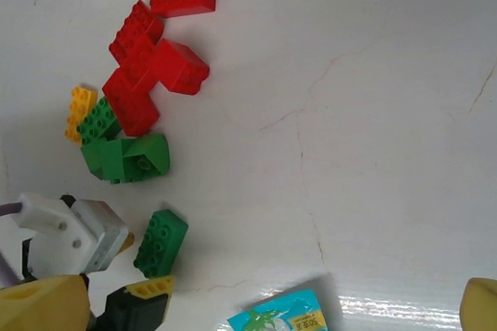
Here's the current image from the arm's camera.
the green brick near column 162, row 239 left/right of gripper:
left
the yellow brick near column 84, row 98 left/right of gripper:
left
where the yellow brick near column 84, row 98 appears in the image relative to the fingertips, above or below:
above
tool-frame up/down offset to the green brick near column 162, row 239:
down 0.155 m
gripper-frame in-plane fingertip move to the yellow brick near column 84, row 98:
left 0.212 m and down 0.055 m
